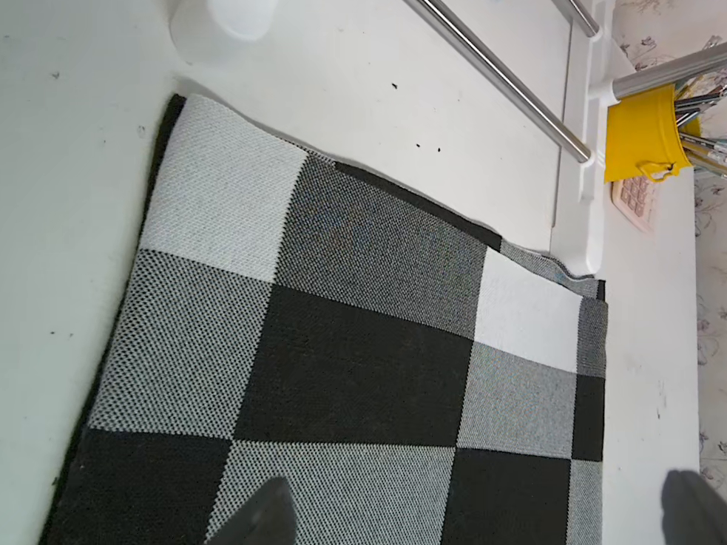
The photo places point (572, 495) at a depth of 458 millimeters.
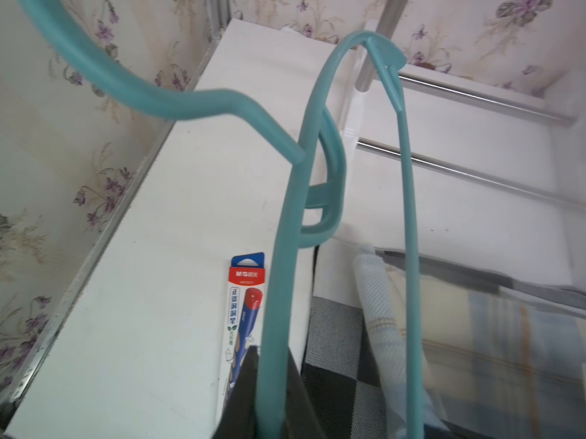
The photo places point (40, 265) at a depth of 283 millimeters.
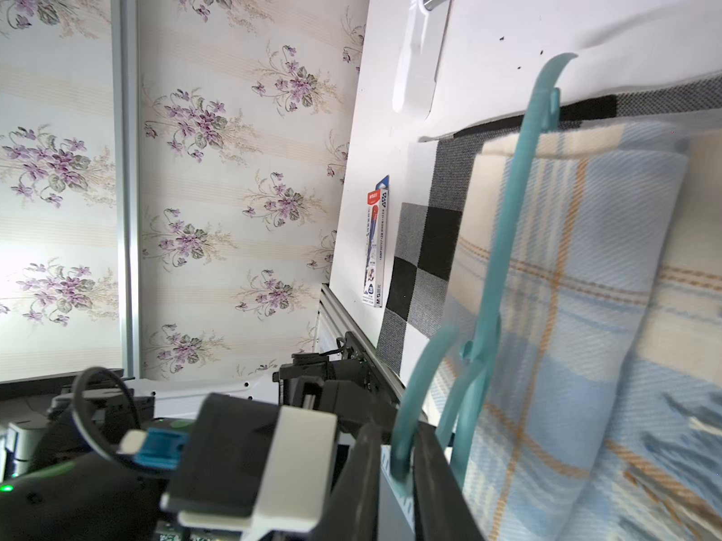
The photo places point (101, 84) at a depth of 548 millimeters.
